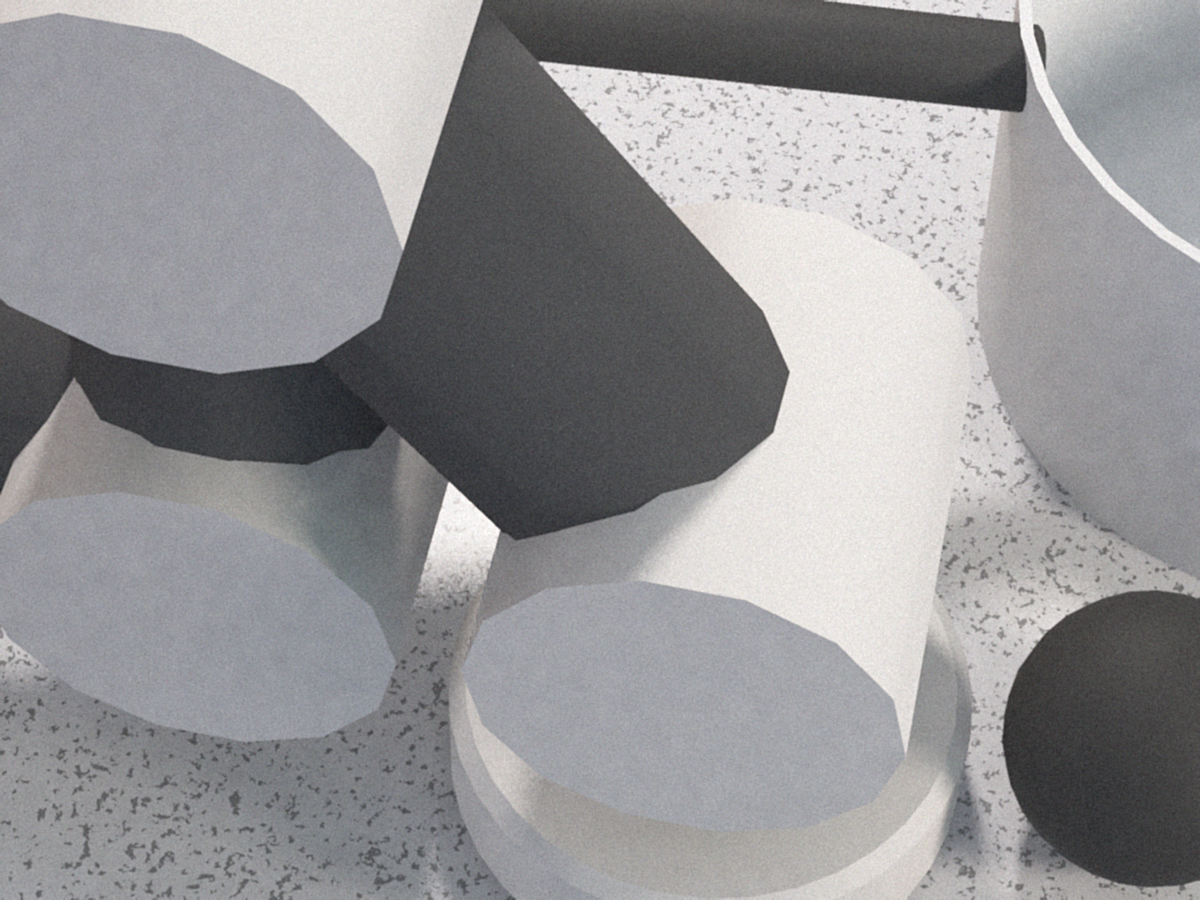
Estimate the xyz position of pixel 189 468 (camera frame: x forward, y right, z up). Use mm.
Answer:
(664, -86, -4)

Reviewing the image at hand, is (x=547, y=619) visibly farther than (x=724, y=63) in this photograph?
No

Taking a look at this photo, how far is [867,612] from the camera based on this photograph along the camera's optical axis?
2.120 ft

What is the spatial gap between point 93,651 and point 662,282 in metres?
0.170

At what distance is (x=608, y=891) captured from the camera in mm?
719

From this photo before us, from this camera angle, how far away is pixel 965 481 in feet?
2.722

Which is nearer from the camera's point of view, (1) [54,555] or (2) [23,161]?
(2) [23,161]

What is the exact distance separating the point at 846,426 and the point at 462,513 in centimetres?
18.2

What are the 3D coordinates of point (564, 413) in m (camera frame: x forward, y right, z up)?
(0.626, -0.007, 0.007)

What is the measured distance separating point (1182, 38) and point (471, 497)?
1.107ft

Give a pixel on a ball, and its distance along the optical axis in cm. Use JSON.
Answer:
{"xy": [1113, 738], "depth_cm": 71.2}

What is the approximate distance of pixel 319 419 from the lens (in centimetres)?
66.3

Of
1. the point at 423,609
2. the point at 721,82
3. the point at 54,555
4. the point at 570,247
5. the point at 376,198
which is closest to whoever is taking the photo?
the point at 376,198

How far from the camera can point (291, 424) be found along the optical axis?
0.659m

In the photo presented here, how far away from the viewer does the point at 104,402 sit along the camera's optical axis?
0.670m

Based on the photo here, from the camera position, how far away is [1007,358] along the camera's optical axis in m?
0.832

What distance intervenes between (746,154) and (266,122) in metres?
0.367

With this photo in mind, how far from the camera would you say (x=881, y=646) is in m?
0.647
